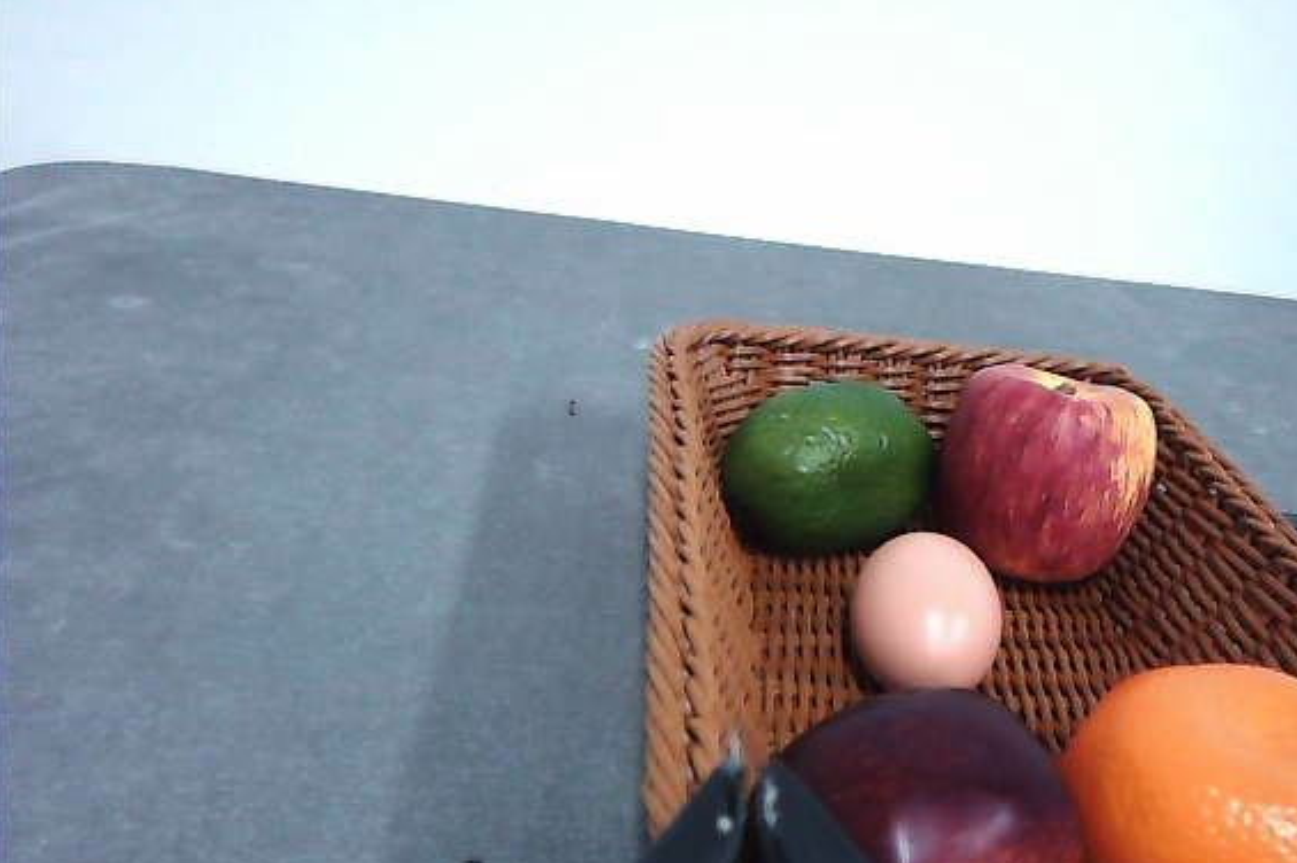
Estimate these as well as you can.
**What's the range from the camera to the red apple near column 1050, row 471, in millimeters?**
333

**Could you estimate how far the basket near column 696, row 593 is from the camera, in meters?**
0.249

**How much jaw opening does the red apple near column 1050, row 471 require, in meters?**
0.068

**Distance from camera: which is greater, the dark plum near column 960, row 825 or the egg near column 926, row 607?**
egg

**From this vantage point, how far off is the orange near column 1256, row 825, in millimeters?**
207

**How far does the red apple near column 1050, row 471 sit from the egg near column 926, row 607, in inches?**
3.0

